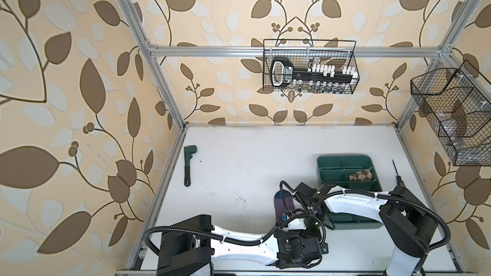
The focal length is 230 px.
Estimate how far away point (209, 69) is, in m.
1.01
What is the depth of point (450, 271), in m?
0.80
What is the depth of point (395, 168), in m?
1.04
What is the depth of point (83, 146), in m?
0.65
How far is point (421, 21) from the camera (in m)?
0.86
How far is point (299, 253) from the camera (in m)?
0.60
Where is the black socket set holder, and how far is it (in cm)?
(282, 73), 85.1 cm
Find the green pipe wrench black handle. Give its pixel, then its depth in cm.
(188, 149), 110.4 cm
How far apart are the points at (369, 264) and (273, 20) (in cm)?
94.9
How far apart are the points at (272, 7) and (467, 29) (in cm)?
71.6
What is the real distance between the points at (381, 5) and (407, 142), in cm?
69.6
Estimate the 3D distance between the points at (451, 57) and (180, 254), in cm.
111.6
